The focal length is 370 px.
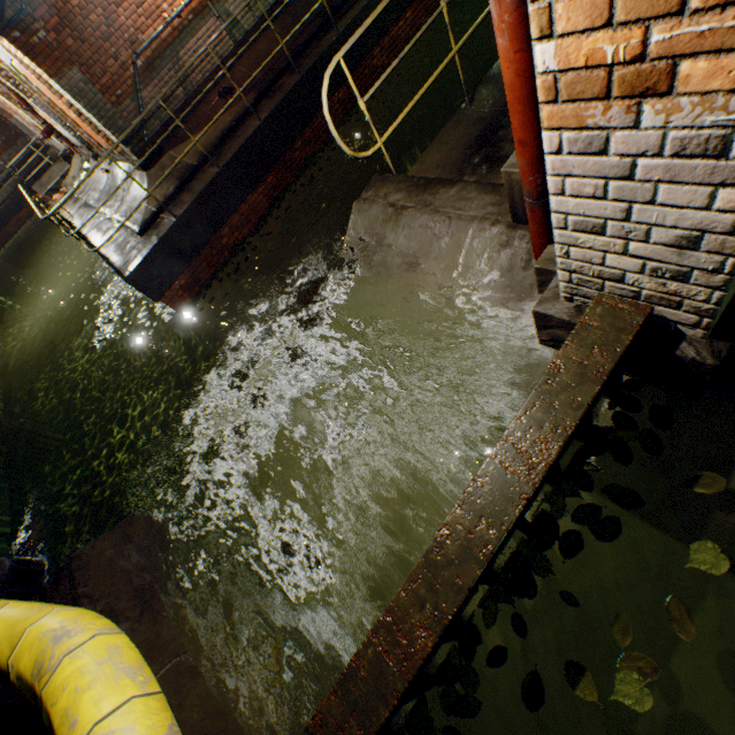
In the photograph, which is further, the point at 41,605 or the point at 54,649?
the point at 41,605

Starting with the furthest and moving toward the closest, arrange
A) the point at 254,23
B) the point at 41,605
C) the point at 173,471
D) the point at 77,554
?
the point at 173,471 > the point at 254,23 > the point at 77,554 > the point at 41,605

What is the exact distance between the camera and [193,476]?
3.49 meters

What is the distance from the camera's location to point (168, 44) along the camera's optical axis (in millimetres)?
7510

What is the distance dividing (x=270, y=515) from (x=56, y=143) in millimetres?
22761

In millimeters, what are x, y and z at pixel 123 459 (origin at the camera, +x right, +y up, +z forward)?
(-8957, -3384, 13493)

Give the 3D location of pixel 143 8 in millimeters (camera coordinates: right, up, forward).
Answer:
(-4305, 6883, 7068)

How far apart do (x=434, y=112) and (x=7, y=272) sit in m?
38.3

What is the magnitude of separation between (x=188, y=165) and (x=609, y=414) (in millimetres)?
8766

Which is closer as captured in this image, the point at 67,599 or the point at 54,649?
the point at 54,649

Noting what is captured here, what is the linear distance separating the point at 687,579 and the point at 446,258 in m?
2.43

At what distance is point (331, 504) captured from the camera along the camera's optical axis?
2.82m

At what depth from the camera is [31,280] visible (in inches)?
1228

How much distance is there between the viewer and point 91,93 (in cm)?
692

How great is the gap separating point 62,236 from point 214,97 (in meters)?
24.1

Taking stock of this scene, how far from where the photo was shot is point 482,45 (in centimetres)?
951

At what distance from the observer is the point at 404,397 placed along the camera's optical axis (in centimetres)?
296

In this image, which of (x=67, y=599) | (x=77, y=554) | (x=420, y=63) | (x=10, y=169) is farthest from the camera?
(x=10, y=169)

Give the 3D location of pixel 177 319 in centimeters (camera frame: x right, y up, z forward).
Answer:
(-785, 199, 1521)

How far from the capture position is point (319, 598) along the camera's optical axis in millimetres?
2530

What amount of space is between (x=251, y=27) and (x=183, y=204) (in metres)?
4.80

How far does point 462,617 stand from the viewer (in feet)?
6.35

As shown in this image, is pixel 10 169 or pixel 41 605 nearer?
pixel 41 605
